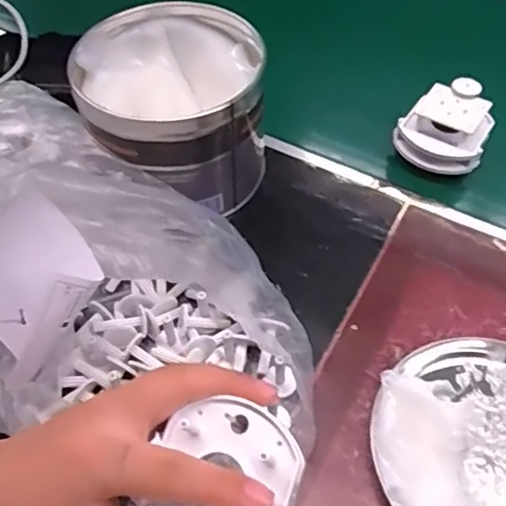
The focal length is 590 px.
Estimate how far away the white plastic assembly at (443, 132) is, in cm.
44.9
